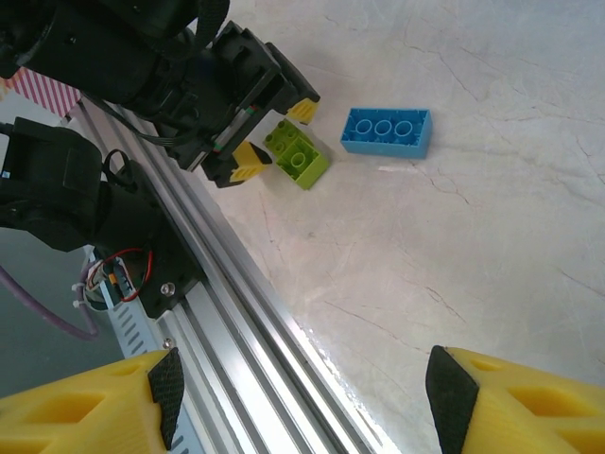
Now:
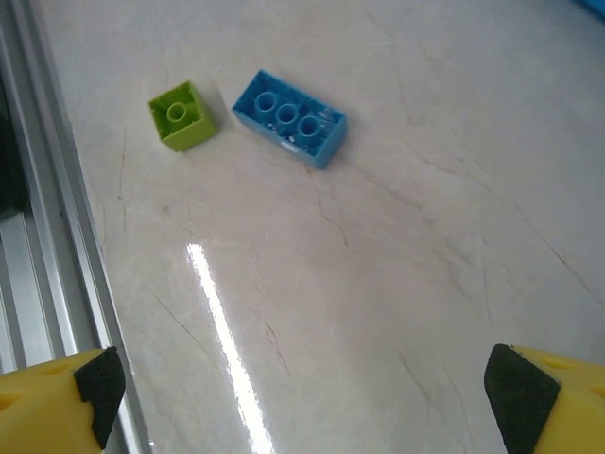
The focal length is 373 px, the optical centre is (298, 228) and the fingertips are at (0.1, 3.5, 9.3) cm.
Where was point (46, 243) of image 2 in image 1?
[223, 294]
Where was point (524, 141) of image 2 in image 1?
[582, 72]
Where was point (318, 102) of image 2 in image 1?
[403, 110]
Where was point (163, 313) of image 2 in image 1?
[336, 312]
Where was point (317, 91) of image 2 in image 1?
[397, 106]
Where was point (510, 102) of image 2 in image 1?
[556, 52]
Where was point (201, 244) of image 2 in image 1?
[349, 249]
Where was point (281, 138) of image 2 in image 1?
[386, 144]
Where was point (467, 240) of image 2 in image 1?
[571, 160]
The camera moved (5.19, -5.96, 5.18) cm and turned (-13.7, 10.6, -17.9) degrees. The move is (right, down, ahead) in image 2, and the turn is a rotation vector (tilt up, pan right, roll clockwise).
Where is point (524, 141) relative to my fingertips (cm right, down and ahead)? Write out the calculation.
In image 1: (582, 72)
Lens distortion: small
Corrected for the turn = (582, 72) rotated by (13.7, -10.6, 17.9) degrees = (552, 72)
Parallax in y = 72 − 141 = -69 px
Pixels from centre = 72 − 228 = -156 px
Depth = (focal length × move down − pixels from centre × move ahead) / parallax = (373 × (-5.96) − (-156) × 5.18) / (-69) = (-2223.08 − (-808.08)) / (-69) = -1415 / (-69) = 20.5 cm
Right of the camera = (x − centre x) × depth / focal length = (524 − 298) × 20.5 / 373 = 12.4 cm
Down from the camera = (y − centre y) × depth / focal length = (141 − 228) × 20.5 / 373 = -4.8 cm
Offset = (right, down, depth) − fingertips = (12.4, -4.8, 20.5) − (0.1, 3.5, 9.3) = (12.3, -8.3, 11.2) cm
Between the fingers? no
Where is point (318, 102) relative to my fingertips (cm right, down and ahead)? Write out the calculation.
In image 1: (403, 110)
Lens distortion: small
Corrected for the turn = (403, 110) rotated by (13.7, -10.6, 17.9) degrees = (386, 42)
Parallax in x = 386 − 318 = 68 px
Pixels from centre = 386 − 298 = 88 px
Depth = (focal length × move right − pixels from centre × move ahead) / parallax = (373 × 5.19 − 88 × 5.18) / 68 = (1935.87 − 455.84) / 68 = 1480.03 / 68 = 21.8 cm
Right of the camera = (x − centre x) × depth / focal length = (318 − 298) × 21.8 / 373 = 1.2 cm
Down from the camera = (y − centre y) × depth / focal length = (102 − 228) × 21.8 / 373 = -7.4 cm
Offset = (right, down, depth) − fingertips = (1.2, -7.4, 21.8) − (0.1, 3.5, 9.3) = (1.1, -10.9, 12.5) cm
Between the fingers? no
